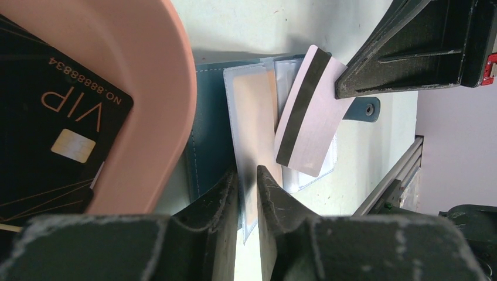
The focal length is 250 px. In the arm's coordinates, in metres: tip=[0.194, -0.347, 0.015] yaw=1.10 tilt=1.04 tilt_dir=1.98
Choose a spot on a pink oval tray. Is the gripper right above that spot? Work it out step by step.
Pink oval tray: pixel (121, 36)
Where the gripper would land: (247, 171)
Error right in the picture: about -0.067 m
Error up in the picture: about 0.063 m
Picture right, in the arm's axes = (cos(yaw), sin(yaw)) = (cos(1.10), sin(1.10)) = (0.454, 0.891)
Picture up, in the arm's axes = (-sin(yaw), cos(yaw)) = (-0.891, 0.454)
Move = error right * picture right + error up * picture up = -0.067 * (0.454, 0.891) + 0.063 * (-0.891, 0.454) = (-0.087, -0.031) m
Target = tip + move = (0.194, -0.347) + (-0.087, -0.031) = (0.107, -0.378) m
Distance to move = sqrt((-0.087)^2 + (-0.031)^2) = 0.092 m
Lined up (within 0.02 m)? 0.092 >= 0.02, so no
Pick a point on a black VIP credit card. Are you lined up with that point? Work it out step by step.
Black VIP credit card: pixel (64, 108)
Where the gripper would land: (247, 171)
Error right in the picture: about -0.085 m
Error up in the picture: about 0.039 m
Picture right, in the arm's axes = (cos(yaw), sin(yaw)) = (cos(1.10), sin(1.10)) = (0.454, 0.891)
Picture up, in the arm's axes = (-sin(yaw), cos(yaw)) = (-0.891, 0.454)
Move = error right * picture right + error up * picture up = -0.085 * (0.454, 0.891) + 0.039 * (-0.891, 0.454) = (-0.073, -0.058) m
Target = tip + move = (0.194, -0.347) + (-0.073, -0.058) = (0.121, -0.405) m
Distance to move = sqrt((-0.073)^2 + (-0.058)^2) = 0.093 m
Lined up (within 0.02 m)? 0.093 >= 0.02, so no
